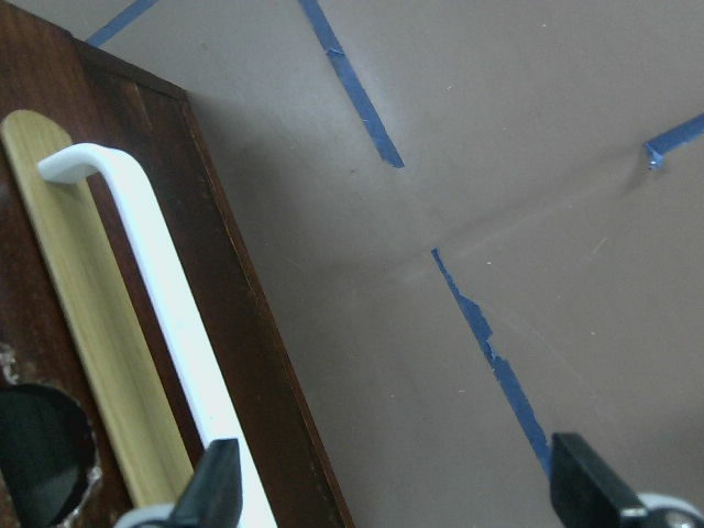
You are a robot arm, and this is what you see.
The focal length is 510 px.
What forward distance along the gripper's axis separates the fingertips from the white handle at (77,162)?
0.8 inches
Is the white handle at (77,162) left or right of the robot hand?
Left
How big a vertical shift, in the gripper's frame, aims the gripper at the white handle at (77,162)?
3.5 inches up
